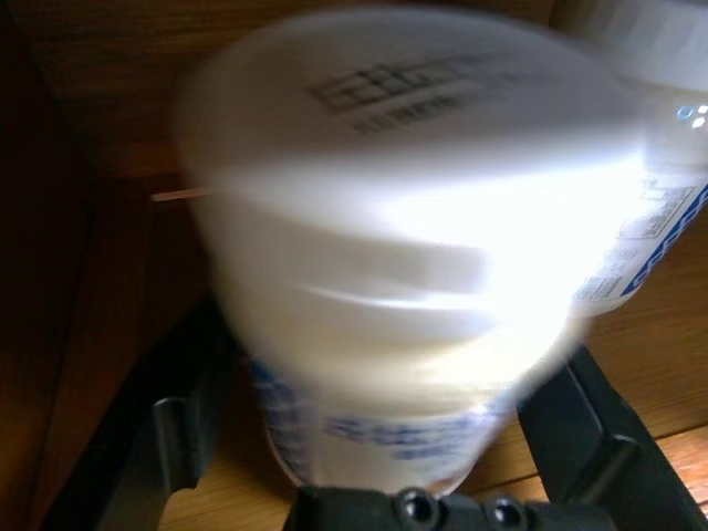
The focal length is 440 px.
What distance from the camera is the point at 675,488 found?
6.3cm

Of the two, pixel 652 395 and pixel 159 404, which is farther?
pixel 652 395

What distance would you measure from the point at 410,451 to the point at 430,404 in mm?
18

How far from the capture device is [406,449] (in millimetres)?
68

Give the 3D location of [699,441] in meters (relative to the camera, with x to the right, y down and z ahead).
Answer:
(0.094, 0.048, 0.117)

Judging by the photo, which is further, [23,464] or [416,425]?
[23,464]

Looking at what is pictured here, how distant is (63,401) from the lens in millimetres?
121

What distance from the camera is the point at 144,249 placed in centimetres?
16.6

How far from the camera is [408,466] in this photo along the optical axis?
0.07m

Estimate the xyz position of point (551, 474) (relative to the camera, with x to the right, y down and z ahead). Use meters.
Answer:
(0.038, 0.040, 0.083)

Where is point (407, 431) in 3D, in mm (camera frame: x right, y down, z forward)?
(8, 24, 63)

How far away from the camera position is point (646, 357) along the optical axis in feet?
0.45

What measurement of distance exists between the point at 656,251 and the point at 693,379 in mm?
45

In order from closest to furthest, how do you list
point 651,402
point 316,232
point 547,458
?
point 316,232
point 547,458
point 651,402

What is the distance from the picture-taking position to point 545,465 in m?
0.09

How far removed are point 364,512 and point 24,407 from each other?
0.326 ft

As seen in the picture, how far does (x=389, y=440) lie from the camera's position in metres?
0.07

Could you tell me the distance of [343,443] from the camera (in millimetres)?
69

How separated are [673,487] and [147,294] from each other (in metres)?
0.15

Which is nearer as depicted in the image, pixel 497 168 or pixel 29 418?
pixel 497 168

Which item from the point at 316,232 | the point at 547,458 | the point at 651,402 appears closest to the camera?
the point at 316,232
